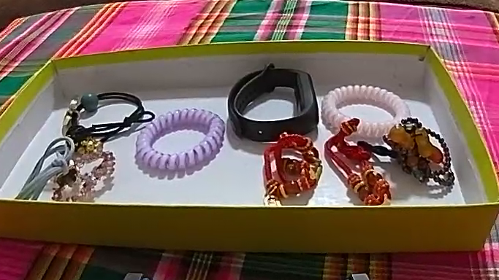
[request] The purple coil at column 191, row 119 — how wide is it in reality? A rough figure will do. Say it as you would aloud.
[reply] two inches
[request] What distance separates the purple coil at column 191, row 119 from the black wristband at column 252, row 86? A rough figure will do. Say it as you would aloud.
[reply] two inches
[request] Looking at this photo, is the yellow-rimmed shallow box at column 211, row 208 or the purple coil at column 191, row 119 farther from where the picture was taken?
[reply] the purple coil
